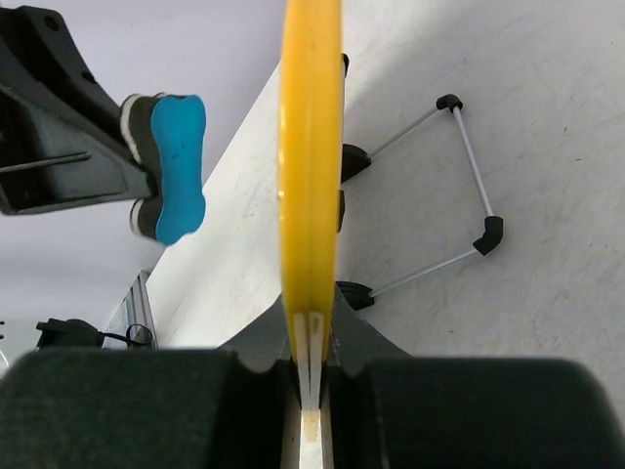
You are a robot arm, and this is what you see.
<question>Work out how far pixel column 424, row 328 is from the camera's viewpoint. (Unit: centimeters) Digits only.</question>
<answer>25.1</answer>
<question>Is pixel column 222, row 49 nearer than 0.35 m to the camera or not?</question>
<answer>no</answer>
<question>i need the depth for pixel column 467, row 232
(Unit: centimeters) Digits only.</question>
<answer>25.8</answer>
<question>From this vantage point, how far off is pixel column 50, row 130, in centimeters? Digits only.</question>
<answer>18.4</answer>
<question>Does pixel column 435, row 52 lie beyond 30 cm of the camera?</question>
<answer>yes</answer>
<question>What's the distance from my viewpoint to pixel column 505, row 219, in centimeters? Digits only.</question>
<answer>24.1</answer>
